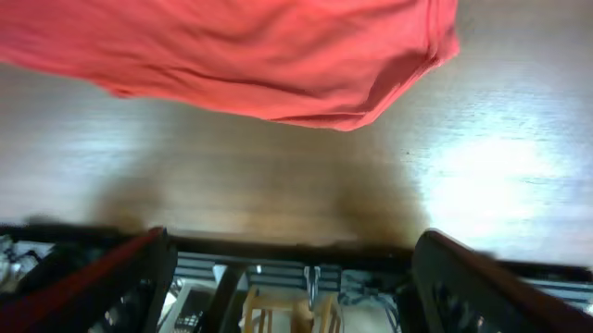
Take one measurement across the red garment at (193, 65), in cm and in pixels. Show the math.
Real size ≈ 42.0 cm
Opposite edges: (19, 65), (436, 65)
Apparent size = 436 − 19 = 417 px
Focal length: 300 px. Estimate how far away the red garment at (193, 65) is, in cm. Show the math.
Distance from the camera = focal length × real size ÷ apparent size = 300 × 42.0 ÷ 417 = 30.2 cm
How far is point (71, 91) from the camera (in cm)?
32.7
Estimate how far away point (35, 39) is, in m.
0.300
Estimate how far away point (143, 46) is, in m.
0.289
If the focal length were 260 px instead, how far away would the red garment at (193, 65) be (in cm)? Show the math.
Distance from the camera = focal length × real size ÷ apparent size = 260 × 42.0 ÷ 417 = 26.2 cm
